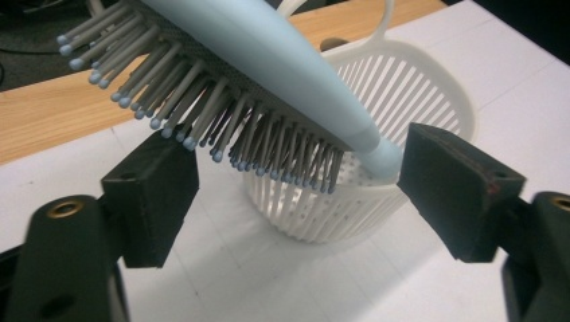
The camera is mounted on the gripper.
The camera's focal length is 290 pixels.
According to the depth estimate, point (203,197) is 8.5 inches from the camera.
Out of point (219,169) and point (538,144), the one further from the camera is point (538,144).
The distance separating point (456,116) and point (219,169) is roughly 6.7 inches.
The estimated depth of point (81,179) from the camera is 8.2 inches.
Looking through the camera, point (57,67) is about 44.2 inches away.
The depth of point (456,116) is 7.0 inches.
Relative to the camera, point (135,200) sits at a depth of 2.6 inches.
